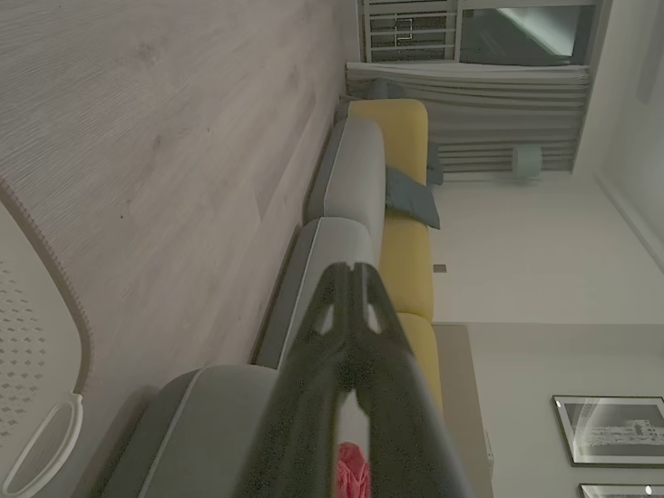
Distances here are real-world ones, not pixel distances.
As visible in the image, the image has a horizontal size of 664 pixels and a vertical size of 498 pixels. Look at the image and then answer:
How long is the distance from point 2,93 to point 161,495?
590 mm

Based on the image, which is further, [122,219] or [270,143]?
[270,143]

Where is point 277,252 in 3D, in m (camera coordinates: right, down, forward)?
(-0.223, 0.012, 1.812)

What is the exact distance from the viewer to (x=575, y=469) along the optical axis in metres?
2.458

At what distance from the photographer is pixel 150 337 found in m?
0.917

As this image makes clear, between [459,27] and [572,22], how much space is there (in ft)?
3.835

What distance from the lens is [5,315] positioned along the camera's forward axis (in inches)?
19.34

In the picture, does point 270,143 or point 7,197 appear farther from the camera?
point 270,143

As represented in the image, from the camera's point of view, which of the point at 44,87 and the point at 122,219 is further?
the point at 122,219

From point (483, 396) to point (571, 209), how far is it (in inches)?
83.69

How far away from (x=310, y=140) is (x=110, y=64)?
5.699 ft

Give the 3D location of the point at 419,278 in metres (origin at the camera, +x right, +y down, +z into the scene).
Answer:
(0.512, 0.169, 2.603)

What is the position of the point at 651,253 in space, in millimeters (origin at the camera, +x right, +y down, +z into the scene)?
(2553, 42, 3351)

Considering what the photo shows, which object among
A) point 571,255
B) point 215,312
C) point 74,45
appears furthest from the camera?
point 571,255

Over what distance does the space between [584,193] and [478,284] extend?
6.280ft

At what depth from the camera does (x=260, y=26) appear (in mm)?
1579

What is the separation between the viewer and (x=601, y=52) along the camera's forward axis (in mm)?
3701

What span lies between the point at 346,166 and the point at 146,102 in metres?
1.682

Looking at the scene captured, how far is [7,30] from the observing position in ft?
1.863

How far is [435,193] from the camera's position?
4.256m

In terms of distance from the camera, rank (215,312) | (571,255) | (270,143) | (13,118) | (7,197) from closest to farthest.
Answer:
(7,197), (13,118), (215,312), (270,143), (571,255)

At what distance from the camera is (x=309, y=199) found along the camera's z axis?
2.329 metres

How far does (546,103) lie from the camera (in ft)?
13.275
